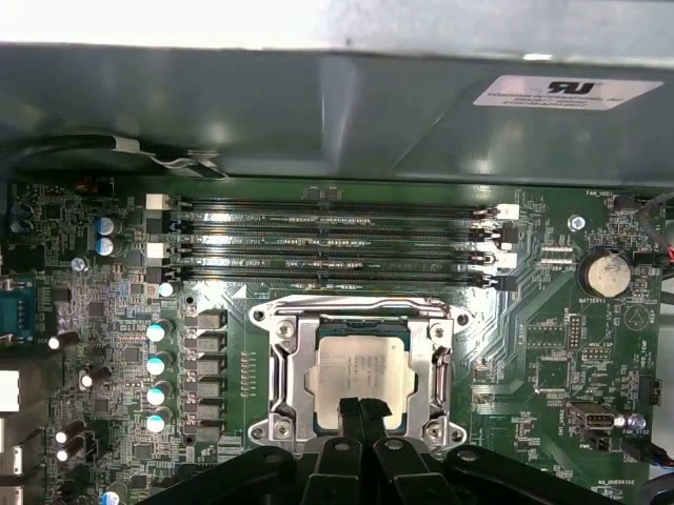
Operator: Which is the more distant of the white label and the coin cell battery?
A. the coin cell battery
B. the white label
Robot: A
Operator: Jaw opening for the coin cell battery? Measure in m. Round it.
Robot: 0.02 meters
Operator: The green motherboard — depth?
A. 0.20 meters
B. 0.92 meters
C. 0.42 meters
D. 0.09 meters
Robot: A
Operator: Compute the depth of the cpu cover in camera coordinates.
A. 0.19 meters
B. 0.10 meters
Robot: A
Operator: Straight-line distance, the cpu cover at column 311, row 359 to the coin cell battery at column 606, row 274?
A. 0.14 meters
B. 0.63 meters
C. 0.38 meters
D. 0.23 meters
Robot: A
